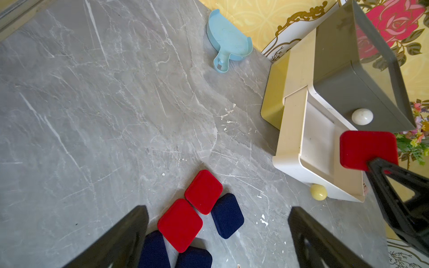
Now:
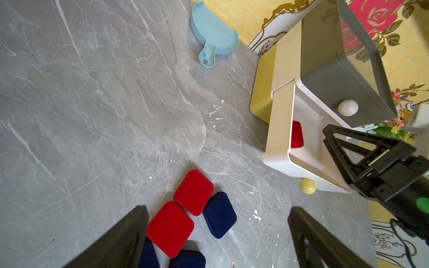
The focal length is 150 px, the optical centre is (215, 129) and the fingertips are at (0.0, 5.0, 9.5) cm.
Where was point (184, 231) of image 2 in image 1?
[193, 228]
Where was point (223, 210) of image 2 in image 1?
[231, 211]
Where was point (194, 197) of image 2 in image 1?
[203, 196]
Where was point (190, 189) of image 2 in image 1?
[199, 188]
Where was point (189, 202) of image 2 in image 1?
[198, 200]
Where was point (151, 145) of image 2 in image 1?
[165, 144]
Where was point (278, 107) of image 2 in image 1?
[290, 112]
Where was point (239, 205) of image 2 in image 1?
[247, 208]
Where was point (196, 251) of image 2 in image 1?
[203, 249]
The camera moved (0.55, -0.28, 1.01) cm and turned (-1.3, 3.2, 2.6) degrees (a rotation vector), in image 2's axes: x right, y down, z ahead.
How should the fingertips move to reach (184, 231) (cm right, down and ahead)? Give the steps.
Same point in image 1: (193, 228)
Lens distortion: small
Without the rotation = (193, 228) rotated by (1.3, -3.2, -2.6) degrees = (189, 225)
Disparity in y = 225 - 231 = -6 px, too small to triangulate
Estimated depth: about 23.5 cm
Right of the camera: about -4.9 cm
Down from the camera: about 15.0 cm
From the fingertips = (right, down, depth) - fingertips = (-4.9, 15.0, 23.5) - (0.0, 5.0, 9.5) = (-4.9, 10.0, 14.0) cm
If I closed now, would that point be between the fingertips? no
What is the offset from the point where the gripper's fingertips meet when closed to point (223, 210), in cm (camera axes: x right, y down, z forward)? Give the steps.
Same point in image 1: (231, 211)
Lens distortion: small
Without the rotation = (231, 211) rotated by (1.3, -3.2, -2.6) degrees = (226, 206)
Disparity in y = 206 - 210 = -4 px, too small to triangulate
Estimated depth: about 27.3 cm
Right of the camera: about 1.4 cm
Down from the camera: about 13.7 cm
From the fingertips = (right, down, depth) - fingertips = (1.4, 13.7, 27.3) - (0.0, 5.0, 9.5) = (1.4, 8.7, 17.8) cm
If I closed now, would that point be between the fingertips? no
